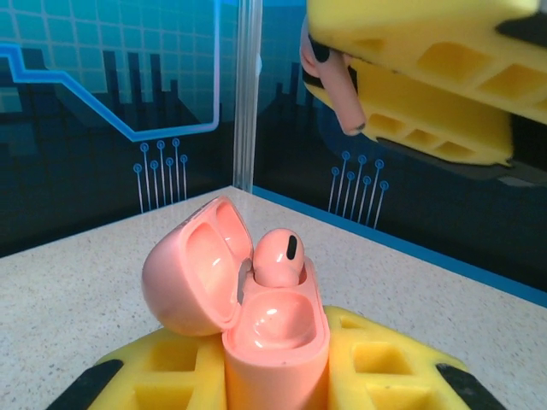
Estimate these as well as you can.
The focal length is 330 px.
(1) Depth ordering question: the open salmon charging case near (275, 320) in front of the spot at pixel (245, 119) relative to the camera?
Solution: Yes.
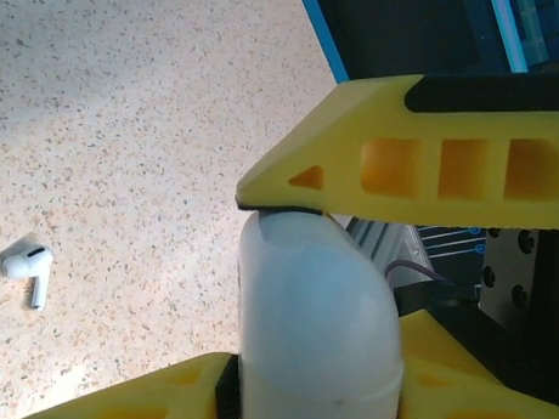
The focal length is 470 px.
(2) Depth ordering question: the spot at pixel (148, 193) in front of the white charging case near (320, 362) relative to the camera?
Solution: No.
